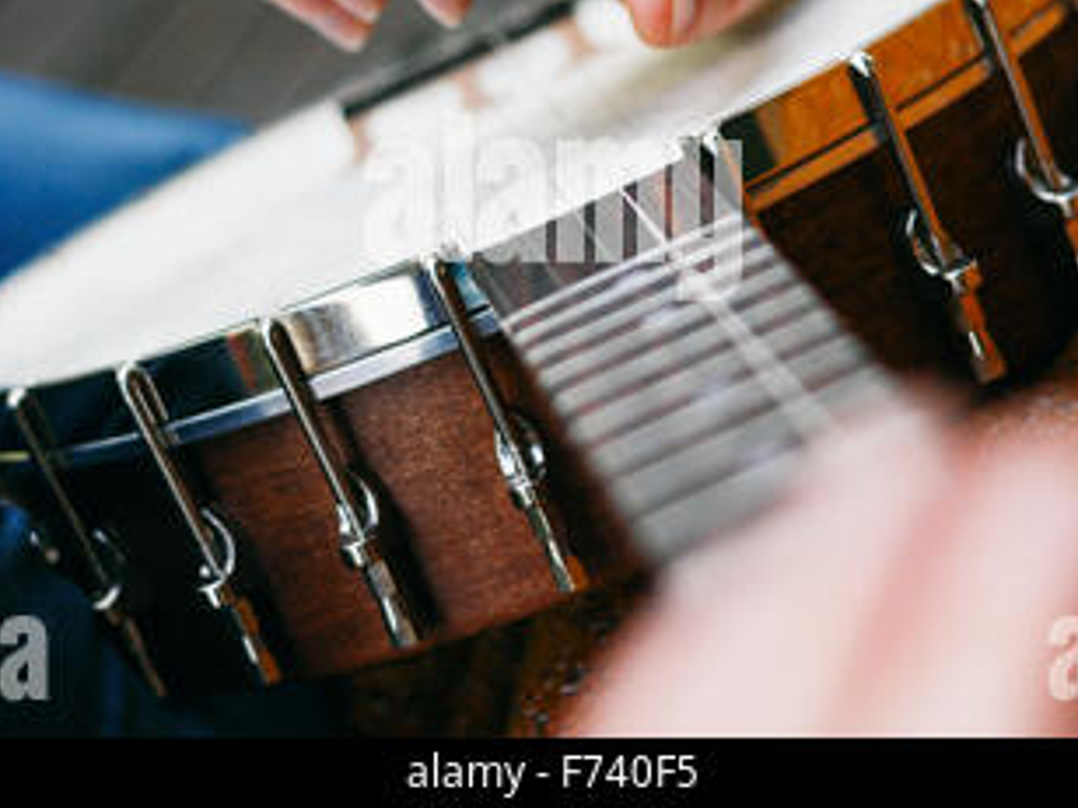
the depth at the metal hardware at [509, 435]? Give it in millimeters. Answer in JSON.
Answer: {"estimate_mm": 442}
